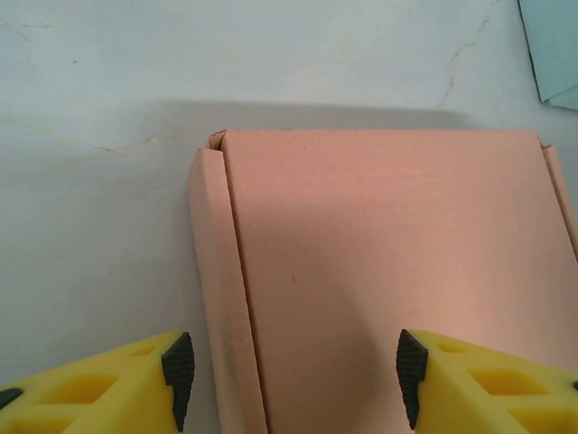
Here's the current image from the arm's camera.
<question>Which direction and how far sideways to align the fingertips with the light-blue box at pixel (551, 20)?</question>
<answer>16.3 cm right</answer>
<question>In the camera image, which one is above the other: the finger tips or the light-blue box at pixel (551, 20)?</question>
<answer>the light-blue box at pixel (551, 20)</answer>
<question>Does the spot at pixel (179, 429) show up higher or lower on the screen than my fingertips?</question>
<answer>lower</answer>
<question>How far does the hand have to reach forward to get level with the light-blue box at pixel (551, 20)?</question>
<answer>18.7 cm</answer>
